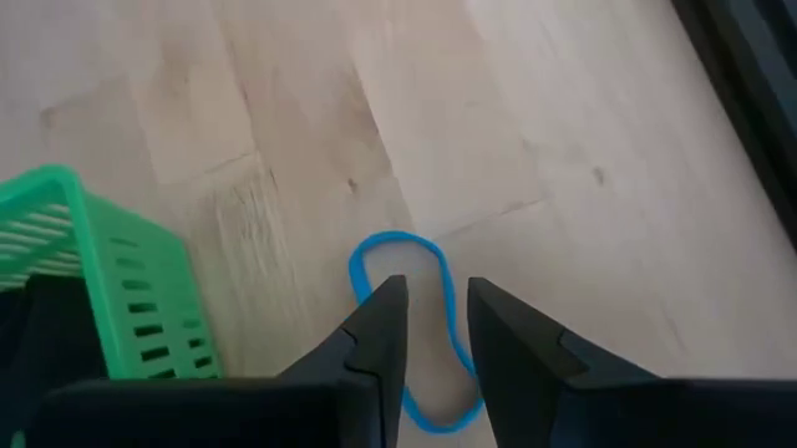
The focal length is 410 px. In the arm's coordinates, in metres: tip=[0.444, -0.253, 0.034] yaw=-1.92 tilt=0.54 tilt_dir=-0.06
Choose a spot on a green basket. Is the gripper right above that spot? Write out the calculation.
Green basket: at (45, 244)
Spot straight below the gripper: (446, 294)
Gap right in the image ≈ -0.124 m
Gap up in the image ≈ 0.016 m
Image right, in the arm's axes = (cos(yaw), sin(yaw)) = (cos(-1.92), sin(-1.92)) = (-0.342, -0.940)
Image up, in the arm's axes = (-sin(yaw), cos(yaw)) = (0.940, -0.342)
Move = gap right × image right + gap up × image up = -0.124 × (-0.342, -0.940) + 0.016 × (0.940, -0.342) = (0.057, 0.111) m
New position = tip + move = (0.444, -0.253) + (0.057, 0.111) = (0.501, -0.142) m
Length of the move = √(0.057² + 0.111²) = 0.125 m
Lined up (within 0.02 m)? 0.125 ≥ 0.02, so no
